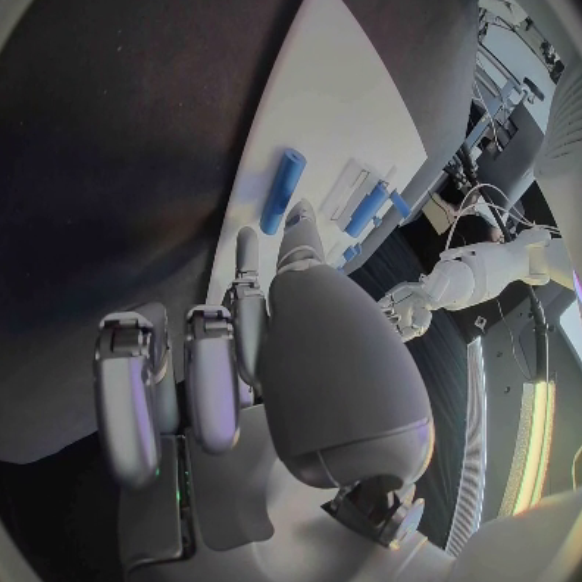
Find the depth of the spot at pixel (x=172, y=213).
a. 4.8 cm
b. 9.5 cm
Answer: b
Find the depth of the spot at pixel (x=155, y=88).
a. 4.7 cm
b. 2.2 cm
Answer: a
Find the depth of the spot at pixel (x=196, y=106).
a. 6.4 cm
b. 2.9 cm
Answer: a
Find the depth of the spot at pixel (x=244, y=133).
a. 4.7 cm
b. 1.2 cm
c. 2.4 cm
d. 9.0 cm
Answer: d
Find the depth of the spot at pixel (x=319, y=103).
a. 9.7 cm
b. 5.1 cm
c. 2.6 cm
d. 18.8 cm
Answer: a
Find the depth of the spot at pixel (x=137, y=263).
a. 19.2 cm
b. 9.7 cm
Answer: b
